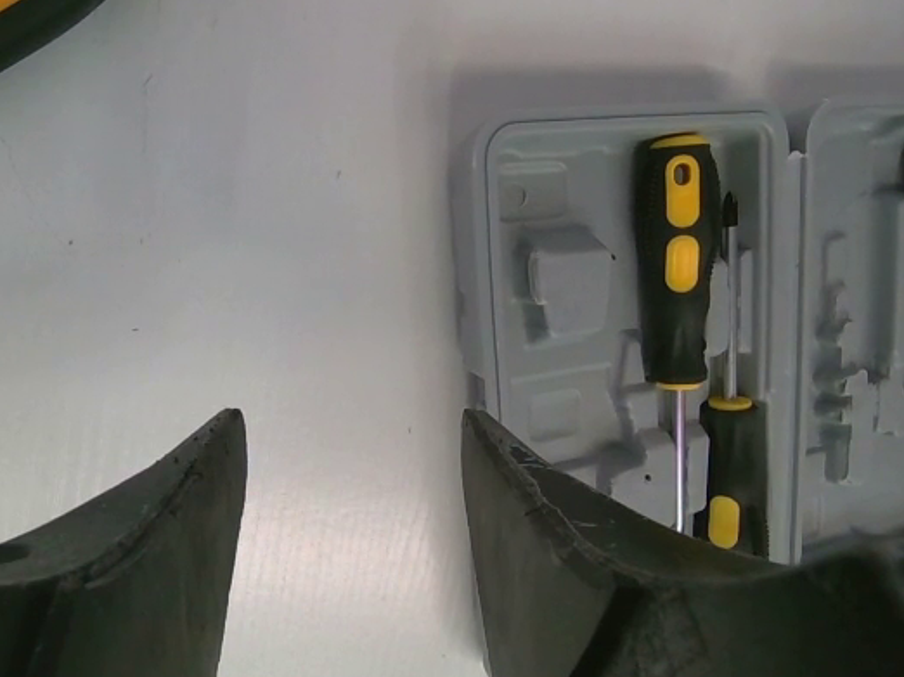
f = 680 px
### Would you say the tool case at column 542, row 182 is less than 8.8 in from the gripper's fingertips? (yes/no)
yes

### Robot, how far forward along the approach axis is the screwdriver at column 678, row 213 from your fingertips? [inches]
3.4 in from the fingertips.

### Determine whether the pliers is within 9 in of the end-effector fingertips. (yes/no)
yes

### lateral delta fingertips to the screwdriver at column 678, row 213
[inches]
It's 4.1 in to the right.

